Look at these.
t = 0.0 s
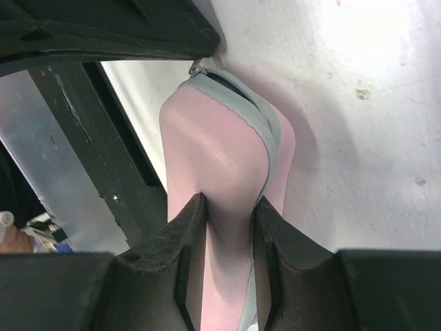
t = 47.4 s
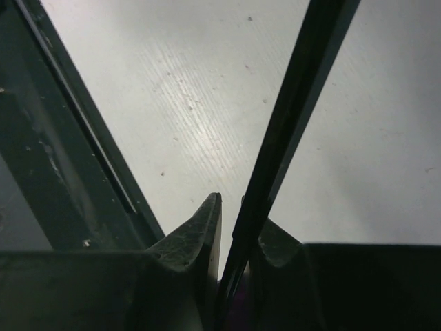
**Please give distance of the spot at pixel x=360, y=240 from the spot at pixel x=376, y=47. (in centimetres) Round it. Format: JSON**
{"value_cm": 21}

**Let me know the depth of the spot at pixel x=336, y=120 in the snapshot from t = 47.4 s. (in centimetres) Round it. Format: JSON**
{"value_cm": 33}

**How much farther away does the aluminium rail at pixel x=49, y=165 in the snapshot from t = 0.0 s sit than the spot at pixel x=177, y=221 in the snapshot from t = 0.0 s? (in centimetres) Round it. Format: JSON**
{"value_cm": 40}

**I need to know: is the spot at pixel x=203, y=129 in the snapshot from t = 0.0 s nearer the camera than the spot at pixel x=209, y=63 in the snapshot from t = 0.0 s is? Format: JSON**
{"value": true}

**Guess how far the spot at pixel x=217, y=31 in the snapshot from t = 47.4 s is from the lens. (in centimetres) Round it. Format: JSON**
{"value_cm": 35}

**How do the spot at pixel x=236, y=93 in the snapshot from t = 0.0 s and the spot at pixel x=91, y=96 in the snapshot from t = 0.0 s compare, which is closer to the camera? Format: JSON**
{"value": "spot at pixel x=236, y=93 in the snapshot from t = 0.0 s"}

